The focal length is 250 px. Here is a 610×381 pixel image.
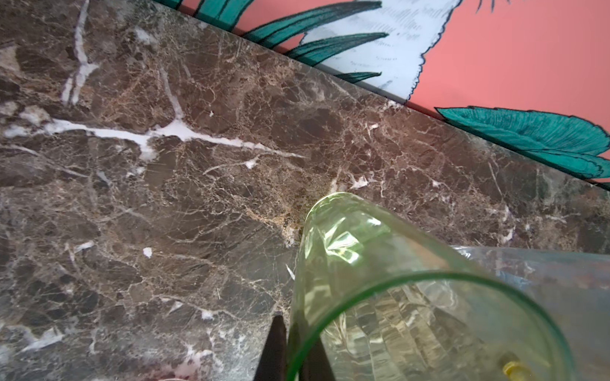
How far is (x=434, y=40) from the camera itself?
20.3 cm

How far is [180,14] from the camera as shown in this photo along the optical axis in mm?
186

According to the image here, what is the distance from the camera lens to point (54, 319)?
15.0 centimetres

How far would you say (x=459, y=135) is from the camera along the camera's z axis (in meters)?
0.296

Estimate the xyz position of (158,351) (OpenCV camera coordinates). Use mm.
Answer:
(-103, 106, 171)

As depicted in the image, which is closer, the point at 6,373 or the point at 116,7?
the point at 6,373

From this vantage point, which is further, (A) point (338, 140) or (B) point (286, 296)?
(A) point (338, 140)

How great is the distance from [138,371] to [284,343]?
0.156 m

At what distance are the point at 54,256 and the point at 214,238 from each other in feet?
0.320

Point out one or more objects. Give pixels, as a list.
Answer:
- tall green glass (347, 240)

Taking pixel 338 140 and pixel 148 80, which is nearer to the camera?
pixel 148 80

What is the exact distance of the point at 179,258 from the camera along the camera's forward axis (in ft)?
0.586

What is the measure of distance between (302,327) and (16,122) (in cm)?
20.8

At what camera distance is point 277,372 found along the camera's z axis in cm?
6.7

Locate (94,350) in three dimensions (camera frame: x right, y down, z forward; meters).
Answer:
(-0.137, 0.098, 0.157)

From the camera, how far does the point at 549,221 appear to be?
1.160 feet

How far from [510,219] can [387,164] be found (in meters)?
0.193

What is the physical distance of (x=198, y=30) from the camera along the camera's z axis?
0.623 ft
